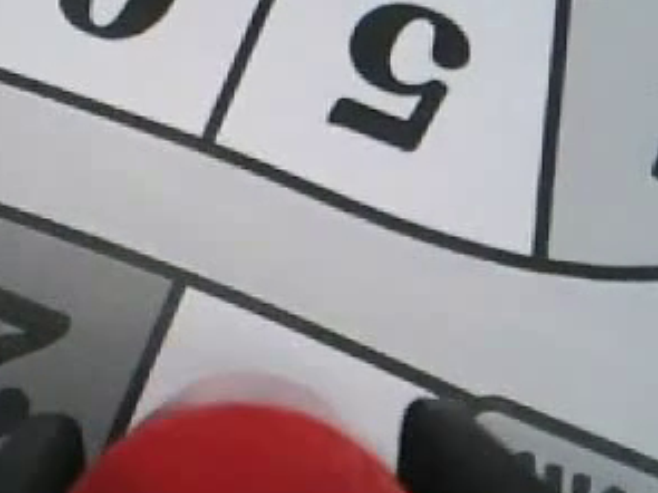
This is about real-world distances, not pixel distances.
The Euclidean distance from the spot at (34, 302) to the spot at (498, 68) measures 0.08 m.
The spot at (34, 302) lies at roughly 0.17 m from the camera.
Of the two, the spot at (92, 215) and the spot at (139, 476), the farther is the spot at (92, 215).
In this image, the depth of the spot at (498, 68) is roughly 0.18 m.
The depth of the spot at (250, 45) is 0.18 m.
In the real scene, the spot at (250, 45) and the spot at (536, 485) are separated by 0.10 m, point to point.
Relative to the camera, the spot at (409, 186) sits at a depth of 0.17 m.
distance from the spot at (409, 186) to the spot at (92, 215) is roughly 0.05 m
